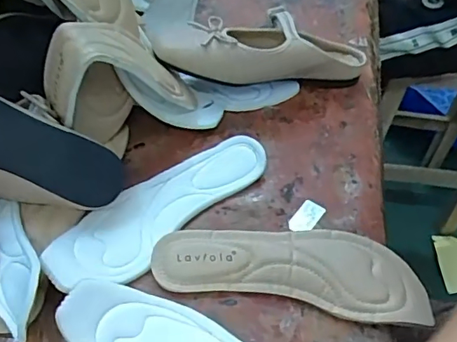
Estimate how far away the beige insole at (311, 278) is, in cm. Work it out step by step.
Edge pixels: (154, 248), (427, 293)
True size ≈ 22.9 cm
Apparent size = √((427 - 154)² + (293 - 248)²) = 277 px
Focal length ≈ 500 px
Distance from the camera = focal length · true size / apparent size = 500 · 22.9 / 277 = 41.3 cm
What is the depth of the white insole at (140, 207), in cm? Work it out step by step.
Edge pixels: (53, 284), (262, 145)
True size ≈ 22.2 cm
Apparent size = √((262 - 53)² + (284 - 145)²) = 251 px
Distance from the camera = focal length · true size / apparent size = 500 · 22.2 / 251 = 44.2 cm
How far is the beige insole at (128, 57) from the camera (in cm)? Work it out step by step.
Edge pixels: (45, 95), (192, 96)
True size ≈ 13.8 cm
Apparent size = √((192 - 45)² + (96 - 95)²) = 147 px
Distance from the camera = focal length · true size / apparent size = 500 · 13.8 / 147 = 46.9 cm
